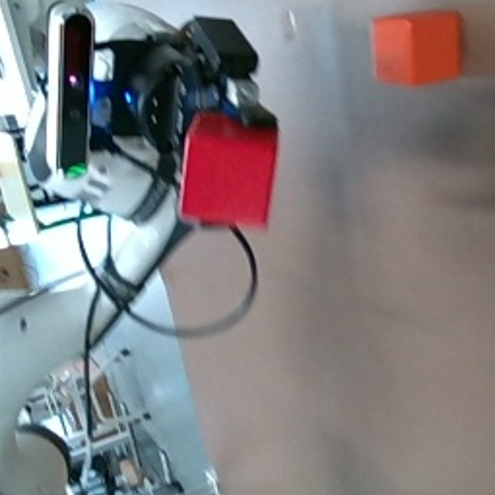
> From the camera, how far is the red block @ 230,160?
47.7 cm.
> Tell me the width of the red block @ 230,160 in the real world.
5.9 cm.
